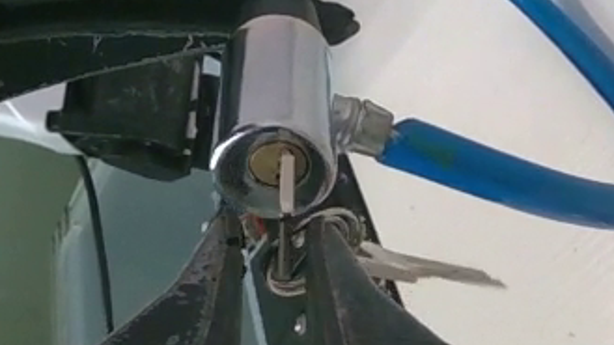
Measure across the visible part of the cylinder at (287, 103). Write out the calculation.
Actual span ≈ 2.1 cm
Endpoints: (221, 103), (329, 103)
Apparent span = 329 − 221 = 108 px
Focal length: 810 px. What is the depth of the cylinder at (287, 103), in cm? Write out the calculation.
Depth = focal length × actual span ÷ apparent span = 810 × 2.1 ÷ 108 = 15.8 cm
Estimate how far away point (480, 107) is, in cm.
38.9
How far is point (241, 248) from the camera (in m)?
0.127
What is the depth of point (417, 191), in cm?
42.0
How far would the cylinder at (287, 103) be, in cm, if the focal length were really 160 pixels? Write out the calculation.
Depth = focal length × actual span ÷ apparent span = 160 × 2.1 ÷ 108 = 3.1 cm
